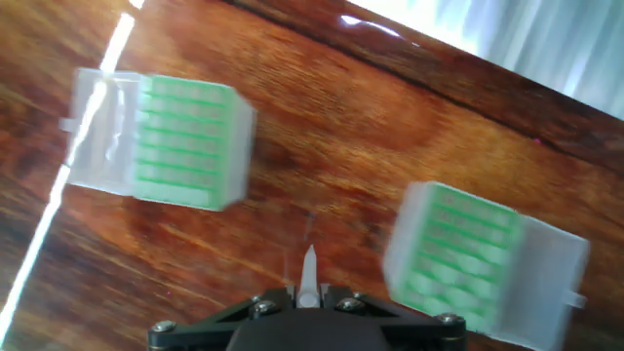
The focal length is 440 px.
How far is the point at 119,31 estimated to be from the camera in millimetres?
424
